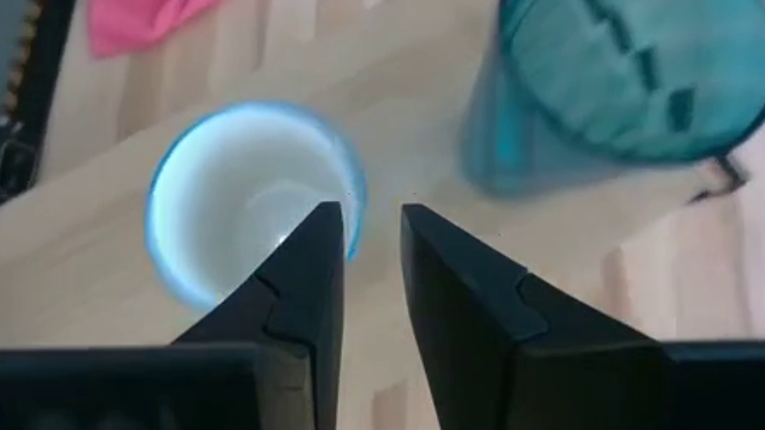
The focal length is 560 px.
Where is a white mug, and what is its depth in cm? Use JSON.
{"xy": [260, 161], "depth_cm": 25.9}
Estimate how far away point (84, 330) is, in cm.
30.7
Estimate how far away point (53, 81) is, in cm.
50.8
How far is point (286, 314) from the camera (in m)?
0.064
